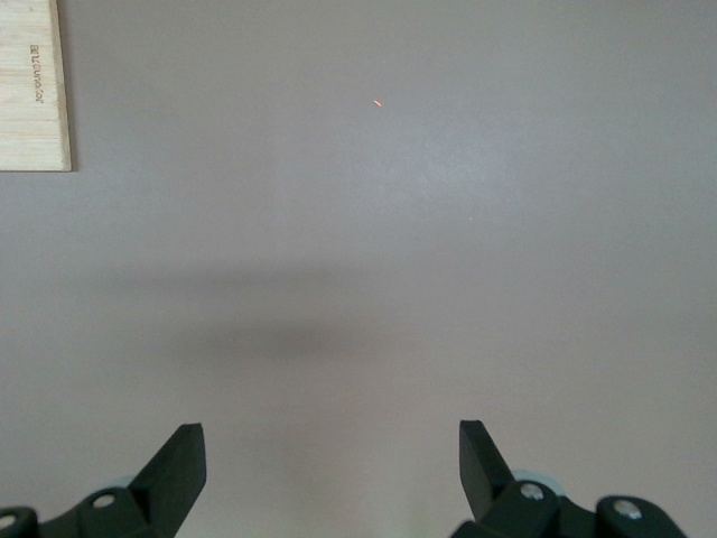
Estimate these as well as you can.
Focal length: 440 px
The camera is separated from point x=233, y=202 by 0.58 m.
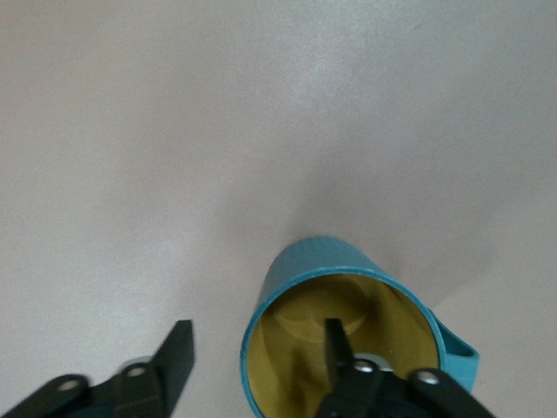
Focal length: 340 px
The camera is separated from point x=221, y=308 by 0.24 m.
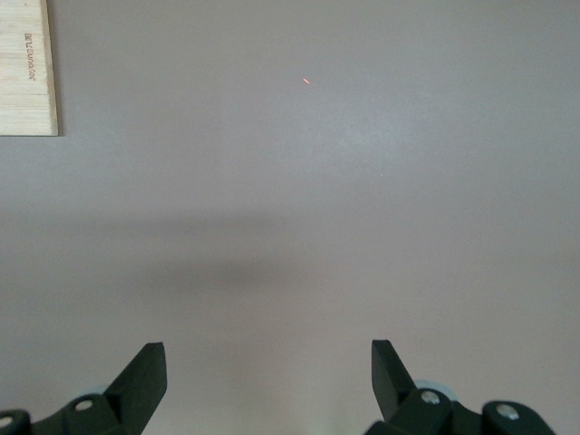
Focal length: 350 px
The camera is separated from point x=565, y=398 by 0.63 m.
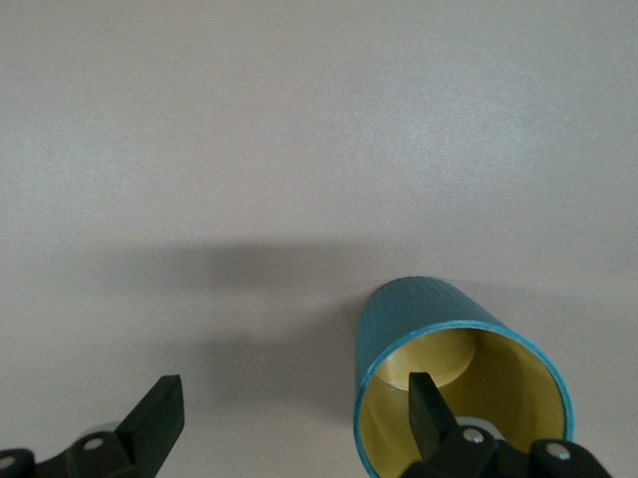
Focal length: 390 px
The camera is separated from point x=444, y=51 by 0.22 m.
